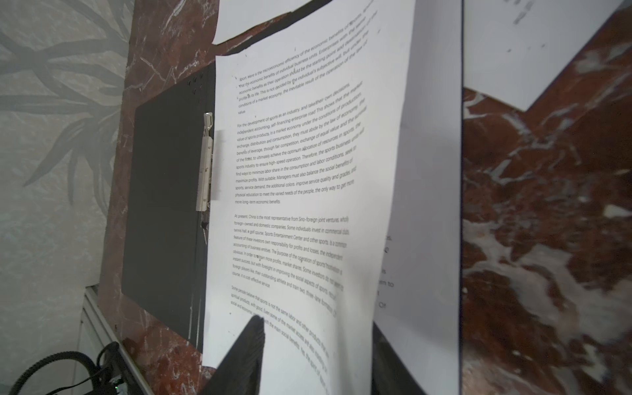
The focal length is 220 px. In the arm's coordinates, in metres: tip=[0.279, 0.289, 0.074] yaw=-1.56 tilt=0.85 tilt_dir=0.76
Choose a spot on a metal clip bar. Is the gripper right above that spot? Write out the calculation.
Metal clip bar: at (206, 160)
Where the gripper would land: (362, 292)
Offset right in the picture ≈ -0.149 m
Offset up in the picture ≈ 0.101 m
Picture right, in the arm's axes = (cos(yaw), sin(yaw)) = (cos(-1.56), sin(-1.56)) = (0.011, -1.000)
Picture up, in the arm's axes = (-sin(yaw), cos(yaw)) = (1.000, 0.011)
Move = offset right · picture right + offset up · picture up = -0.149 · (0.011, -1.000) + 0.101 · (1.000, 0.011) = (0.099, 0.150) m
Target = tip + move = (0.279, 0.289) + (0.099, 0.150) = (0.378, 0.439) m
Length of the move = √(0.099² + 0.150²) = 0.180 m
Lined up (within 0.02 m)? 0.180 ≥ 0.02, so no
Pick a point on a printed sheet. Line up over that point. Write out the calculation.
Printed sheet: at (291, 187)
Where the gripper would land: (362, 292)
Offset right in the picture ≈ -0.056 m
Offset up in the picture ≈ 0.069 m
Picture right, in the arm's axes = (cos(yaw), sin(yaw)) = (cos(-1.56), sin(-1.56)) = (0.011, -1.000)
Picture up, in the arm's axes = (-sin(yaw), cos(yaw)) = (1.000, 0.011)
Move = offset right · picture right + offset up · picture up = -0.056 · (0.011, -1.000) + 0.069 · (1.000, 0.011) = (0.068, 0.057) m
Target = tip + move = (0.279, 0.289) + (0.068, 0.057) = (0.347, 0.346) m
Length of the move = √(0.068² + 0.057²) = 0.089 m
Already lined up (within 0.02 m)? 0.089 ≥ 0.02, so no
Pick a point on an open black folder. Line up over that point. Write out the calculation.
Open black folder: at (163, 204)
Where the gripper would land: (362, 292)
Offset right in the picture ≈ -0.291 m
Offset up in the picture ≈ 0.069 m
Picture right, in the arm's axes = (cos(yaw), sin(yaw)) = (cos(-1.56), sin(-1.56)) = (0.011, -1.000)
Picture up, in the arm's axes = (-sin(yaw), cos(yaw)) = (1.000, 0.011)
Move = offset right · picture right + offset up · picture up = -0.291 · (0.011, -1.000) + 0.069 · (1.000, 0.011) = (0.066, 0.292) m
Target = tip + move = (0.279, 0.289) + (0.066, 0.292) = (0.345, 0.581) m
Length of the move = √(0.066² + 0.292²) = 0.299 m
Already lined up (within 0.02 m)? 0.299 ≥ 0.02, so no
